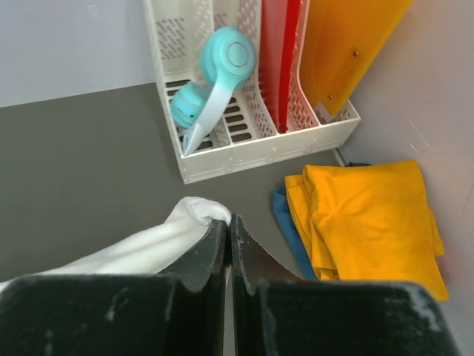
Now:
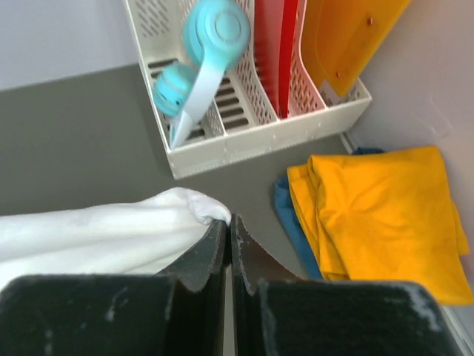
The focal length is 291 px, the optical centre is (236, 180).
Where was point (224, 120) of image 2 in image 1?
[230, 133]
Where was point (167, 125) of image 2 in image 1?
[180, 136]
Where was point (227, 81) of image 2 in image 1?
[234, 101]
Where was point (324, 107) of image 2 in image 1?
[318, 125]
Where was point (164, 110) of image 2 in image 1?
[179, 122]
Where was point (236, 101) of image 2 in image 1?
[241, 118]
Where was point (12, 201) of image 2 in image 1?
[40, 197]
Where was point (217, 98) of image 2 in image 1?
[225, 114]
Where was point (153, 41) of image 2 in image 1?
[170, 64]
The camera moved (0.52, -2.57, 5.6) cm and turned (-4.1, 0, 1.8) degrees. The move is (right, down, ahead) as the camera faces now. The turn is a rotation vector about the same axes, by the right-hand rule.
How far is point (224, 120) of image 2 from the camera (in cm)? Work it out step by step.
Same point in image 1: (230, 133)
Lens distortion: small
Without the rotation = (230, 133) rotated by (4.1, 0, -1.8) degrees = (228, 112)
Parallax in y = 112 - 120 = -8 px, too small to triangulate
Depth ~ 50.9 cm
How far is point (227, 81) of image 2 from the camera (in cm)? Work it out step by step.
Same point in image 1: (234, 101)
Lens distortion: small
Without the rotation = (234, 101) rotated by (4.1, 0, -1.8) degrees = (231, 78)
Parallax in x = 231 - 227 = 4 px, too small to triangulate
Depth ~ 54.5 cm
